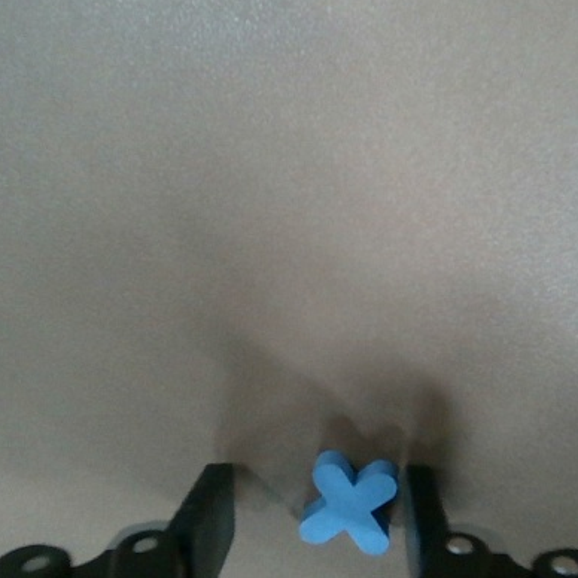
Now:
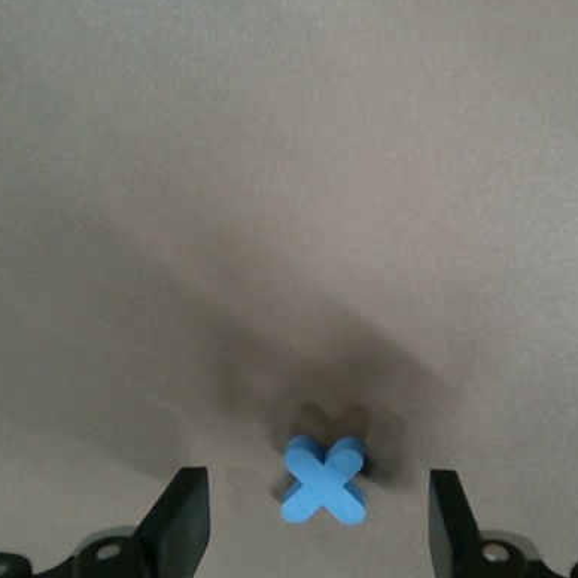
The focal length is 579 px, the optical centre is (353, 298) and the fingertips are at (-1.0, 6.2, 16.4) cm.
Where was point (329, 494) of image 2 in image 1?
[354, 518]
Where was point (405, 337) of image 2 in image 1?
[421, 346]
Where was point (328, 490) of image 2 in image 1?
[353, 513]
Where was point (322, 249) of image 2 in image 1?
[332, 251]
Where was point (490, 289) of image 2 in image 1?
[513, 295]
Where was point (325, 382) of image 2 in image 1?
[343, 396]
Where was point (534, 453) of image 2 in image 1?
[562, 474]
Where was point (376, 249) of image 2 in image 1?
[389, 251]
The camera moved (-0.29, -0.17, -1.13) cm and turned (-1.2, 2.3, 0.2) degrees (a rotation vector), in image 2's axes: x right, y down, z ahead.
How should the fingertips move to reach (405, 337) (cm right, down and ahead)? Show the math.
Match in image 1: (421, 346)
Lens distortion: small
Without the rotation = (421, 346) rotated by (1.2, -2.3, -0.2) degrees = (398, 333)
Disparity in x = 398 - 405 = -7 px, too small to triangulate
Depth by eye ≈ 15.8 cm
Right of the camera = (x - centre x) · depth / focal length = (405 - 353) · 15.8 / 579 = 1.4 cm
Down from the camera = (y - centre y) · depth / focal length = (337 - 298) · 15.8 / 579 = 1.1 cm
From the fingertips = (right, down, depth) - fingertips = (1.4, 1.1, 15.8) - (-1.0, 6.2, 16.4) = (2.4, -5.1, -0.6) cm
Would the fingertips close on that exact spot? no
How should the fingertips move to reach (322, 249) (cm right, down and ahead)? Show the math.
Match in image 1: (332, 251)
Lens distortion: small
Without the rotation = (332, 251) rotated by (1.2, -2.3, -0.2) degrees = (308, 239)
Disparity in x = 308 - 322 = -14 px
Pixels from centre = 308 - 353 = -45 px
Depth = (focal length · move right - pixels from centre · move ahead) / disparity = (579 · (-0.29) - (-45) · (-1.13)) / (-14) = (-167.91 - 50.85) / (-14) = -218.76 / (-14) = 15.6 cm
Right of the camera = (x - centre x) · depth / focal length = (322 - 353) · 15.6 / 579 = -0.8 cm
Down from the camera = (y - centre y) · depth / focal length = (249 - 298) · 15.6 / 579 = -1.3 cm
From the fingertips = (right, down, depth) - fingertips = (-0.8, -1.3, 15.6) - (-1.0, 6.2, 16.4) = (0.2, -7.5, -0.8) cm
Would the fingertips close on that exact spot? no
